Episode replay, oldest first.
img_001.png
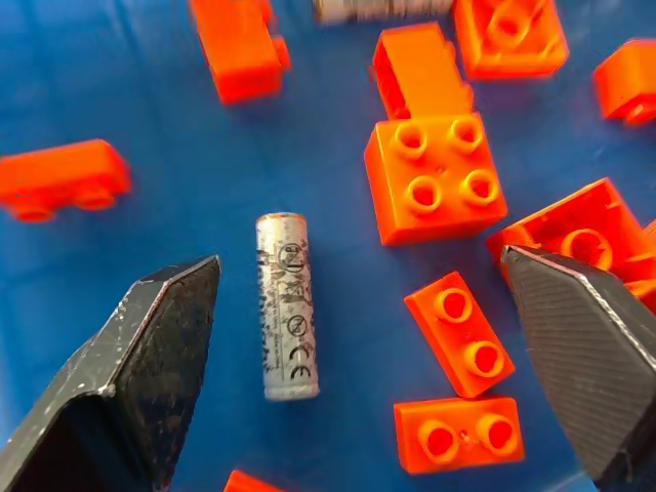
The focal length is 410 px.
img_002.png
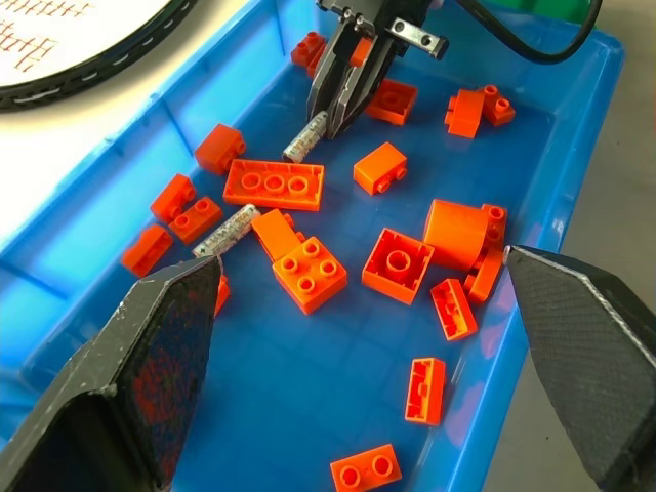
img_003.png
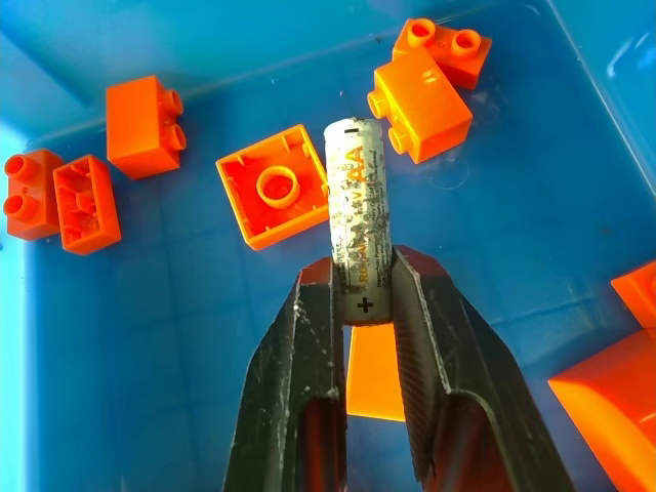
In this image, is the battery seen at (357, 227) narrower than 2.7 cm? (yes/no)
yes
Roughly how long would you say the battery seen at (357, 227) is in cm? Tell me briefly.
around 4.8 cm
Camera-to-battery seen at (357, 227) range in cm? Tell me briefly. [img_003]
Depth: 9.4 cm.
